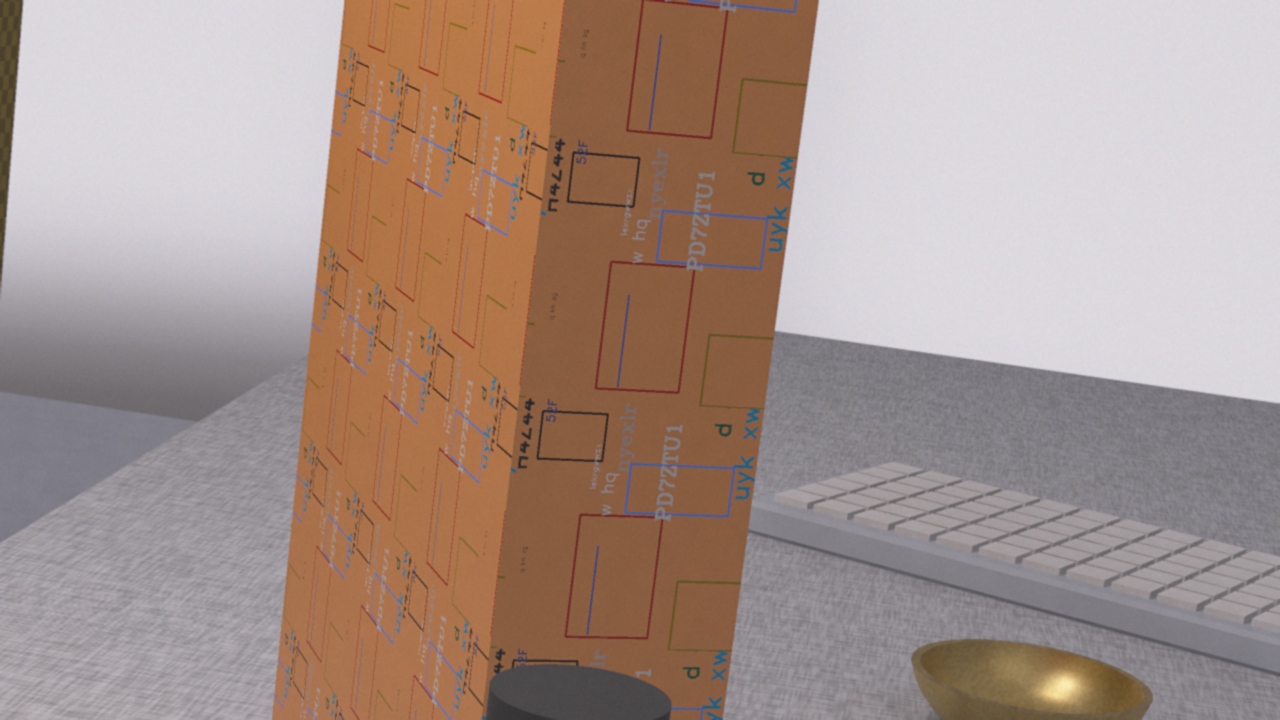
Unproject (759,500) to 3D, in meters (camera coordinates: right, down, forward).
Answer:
(0.050, 0.059, 1.075)

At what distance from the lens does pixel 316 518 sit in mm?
694

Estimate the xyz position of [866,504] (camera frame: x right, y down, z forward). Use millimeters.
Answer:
(95, 61, 1078)

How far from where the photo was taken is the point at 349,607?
2.145ft

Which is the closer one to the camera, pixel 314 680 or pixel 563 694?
pixel 563 694

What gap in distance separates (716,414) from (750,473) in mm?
16

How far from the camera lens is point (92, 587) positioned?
885mm

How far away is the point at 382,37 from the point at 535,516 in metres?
0.171

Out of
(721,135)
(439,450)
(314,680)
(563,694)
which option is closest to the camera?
(563,694)

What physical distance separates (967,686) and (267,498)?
12.40 inches

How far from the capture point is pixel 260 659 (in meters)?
0.830

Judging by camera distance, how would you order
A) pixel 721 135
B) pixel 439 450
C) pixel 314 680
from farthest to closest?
pixel 314 680 > pixel 439 450 > pixel 721 135

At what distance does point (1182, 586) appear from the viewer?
1006mm

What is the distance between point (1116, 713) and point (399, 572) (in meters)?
0.296

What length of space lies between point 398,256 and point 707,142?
0.123 metres

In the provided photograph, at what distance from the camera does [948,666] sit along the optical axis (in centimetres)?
86.4

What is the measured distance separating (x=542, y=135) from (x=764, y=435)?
762 mm

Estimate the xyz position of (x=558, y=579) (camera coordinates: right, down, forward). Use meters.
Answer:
(-0.017, 0.046, 0.540)

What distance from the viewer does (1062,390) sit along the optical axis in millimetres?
1508

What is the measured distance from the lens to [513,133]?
0.542m

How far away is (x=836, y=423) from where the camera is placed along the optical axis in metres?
1.328

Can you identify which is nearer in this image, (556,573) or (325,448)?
(556,573)

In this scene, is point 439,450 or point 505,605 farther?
point 439,450
